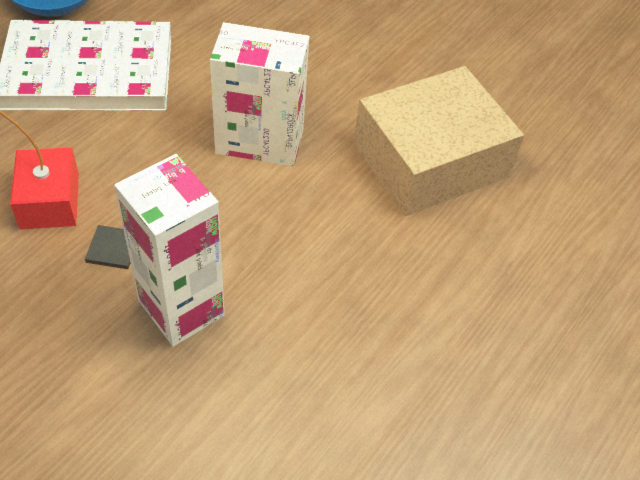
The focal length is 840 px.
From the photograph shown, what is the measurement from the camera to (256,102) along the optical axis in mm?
965

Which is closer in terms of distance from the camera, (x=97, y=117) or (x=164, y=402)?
(x=164, y=402)

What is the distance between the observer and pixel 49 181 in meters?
0.942

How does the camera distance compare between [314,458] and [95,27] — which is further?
[95,27]

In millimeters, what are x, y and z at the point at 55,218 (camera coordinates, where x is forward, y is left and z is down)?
(952, 298, -24)

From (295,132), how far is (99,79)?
0.277 meters

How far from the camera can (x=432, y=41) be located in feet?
3.936

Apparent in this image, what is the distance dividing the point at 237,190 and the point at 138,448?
13.27 inches

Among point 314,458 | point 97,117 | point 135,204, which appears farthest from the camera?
point 97,117

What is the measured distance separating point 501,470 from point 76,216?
0.544 meters

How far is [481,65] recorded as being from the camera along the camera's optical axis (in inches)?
46.29

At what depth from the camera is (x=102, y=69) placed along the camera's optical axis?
108.8 centimetres

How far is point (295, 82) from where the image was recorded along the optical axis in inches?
36.67

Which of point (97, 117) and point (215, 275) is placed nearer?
point (215, 275)

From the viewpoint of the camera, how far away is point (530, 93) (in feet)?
3.767

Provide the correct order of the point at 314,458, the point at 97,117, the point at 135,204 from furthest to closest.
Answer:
1. the point at 97,117
2. the point at 314,458
3. the point at 135,204

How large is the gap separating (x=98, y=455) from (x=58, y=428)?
0.050m

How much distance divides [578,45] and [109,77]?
0.659 meters

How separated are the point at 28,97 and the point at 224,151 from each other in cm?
25.7

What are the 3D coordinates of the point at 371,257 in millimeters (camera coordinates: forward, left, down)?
(969, -59, 20)

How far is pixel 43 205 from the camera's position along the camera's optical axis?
93.1 cm

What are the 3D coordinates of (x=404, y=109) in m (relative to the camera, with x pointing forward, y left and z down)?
(1.004, -0.101, -0.155)

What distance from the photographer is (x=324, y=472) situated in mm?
814
